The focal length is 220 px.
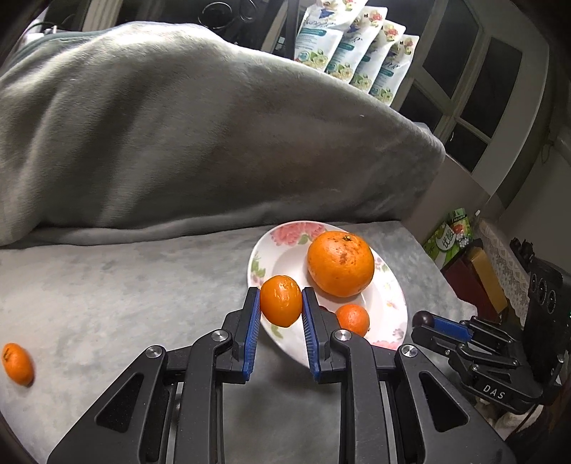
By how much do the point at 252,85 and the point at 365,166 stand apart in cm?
19.1

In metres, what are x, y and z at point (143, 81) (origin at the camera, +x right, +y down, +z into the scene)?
(-0.104, -0.117, 0.109)

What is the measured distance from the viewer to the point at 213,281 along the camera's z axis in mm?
197

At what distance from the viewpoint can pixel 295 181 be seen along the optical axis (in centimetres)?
25.0

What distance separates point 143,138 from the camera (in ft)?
0.474

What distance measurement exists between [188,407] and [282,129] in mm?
209

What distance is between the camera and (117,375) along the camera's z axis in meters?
0.105

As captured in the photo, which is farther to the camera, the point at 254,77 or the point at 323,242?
the point at 323,242

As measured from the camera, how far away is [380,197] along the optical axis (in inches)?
13.22

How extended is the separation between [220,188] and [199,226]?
0.052 m

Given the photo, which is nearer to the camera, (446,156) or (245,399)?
(245,399)

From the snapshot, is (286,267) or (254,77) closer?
(254,77)

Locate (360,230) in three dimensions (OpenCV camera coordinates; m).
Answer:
(0.128, -0.010, 0.339)

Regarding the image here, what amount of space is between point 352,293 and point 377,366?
0.471 ft

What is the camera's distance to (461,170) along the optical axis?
420 mm

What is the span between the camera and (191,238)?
0.224m

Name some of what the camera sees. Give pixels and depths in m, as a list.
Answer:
- blanket-covered backrest (178, 135): 0.152 m
- small orange fruit (280, 300): 0.113 m
- flowered white plate (281, 250): 0.229 m
- small mandarin (353, 318): 0.169 m

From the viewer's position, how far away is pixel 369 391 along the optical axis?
50mm
